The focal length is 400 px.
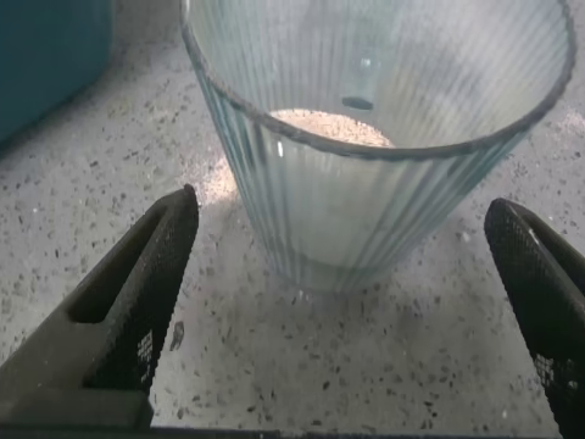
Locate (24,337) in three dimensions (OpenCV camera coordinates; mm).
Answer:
(-103, 46, 155)

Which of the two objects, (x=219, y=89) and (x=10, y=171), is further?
(x=10, y=171)

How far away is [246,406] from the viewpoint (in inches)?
5.71

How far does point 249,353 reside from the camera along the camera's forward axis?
154 millimetres

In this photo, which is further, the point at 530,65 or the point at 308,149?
the point at 530,65

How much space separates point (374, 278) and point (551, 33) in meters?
0.10

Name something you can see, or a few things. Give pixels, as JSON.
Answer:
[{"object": "cup", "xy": [372, 145]}]

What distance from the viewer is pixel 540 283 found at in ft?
0.30

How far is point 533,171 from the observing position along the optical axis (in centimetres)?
19.5

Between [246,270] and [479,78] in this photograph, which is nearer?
[479,78]

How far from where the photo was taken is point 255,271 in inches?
6.66

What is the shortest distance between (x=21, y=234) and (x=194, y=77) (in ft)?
0.38

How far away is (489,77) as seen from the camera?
0.380ft

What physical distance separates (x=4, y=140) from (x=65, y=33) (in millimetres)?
61

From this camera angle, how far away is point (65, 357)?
0.07 metres

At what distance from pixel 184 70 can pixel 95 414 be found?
0.20m

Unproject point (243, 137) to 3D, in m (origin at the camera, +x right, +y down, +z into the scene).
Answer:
(-0.010, -0.016, 0.079)

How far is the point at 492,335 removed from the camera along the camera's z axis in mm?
157
